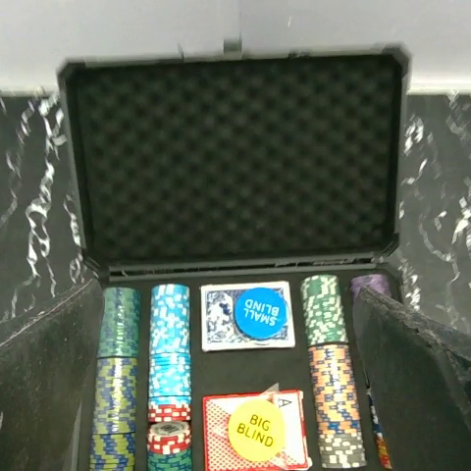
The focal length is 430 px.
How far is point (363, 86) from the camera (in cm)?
41.7
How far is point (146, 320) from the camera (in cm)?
43.0
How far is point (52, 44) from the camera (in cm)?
56.6
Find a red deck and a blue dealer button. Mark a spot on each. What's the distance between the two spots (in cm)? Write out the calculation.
Red deck: at (216, 446), depth ~ 37.5 cm
Blue dealer button: at (258, 312), depth ~ 40.8 cm
Offset across the image ~ 12.1 cm
Depth offset = 40.8 - 37.5 = 3.3 cm
Straight-line distance = sqrt(offset across the image**2 + depth offset**2) = sqrt(12.1**2 + 3.3**2) = 12.5 cm
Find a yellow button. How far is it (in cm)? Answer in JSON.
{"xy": [255, 430], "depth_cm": 36.6}
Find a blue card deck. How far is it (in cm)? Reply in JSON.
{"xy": [221, 319], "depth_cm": 42.2}
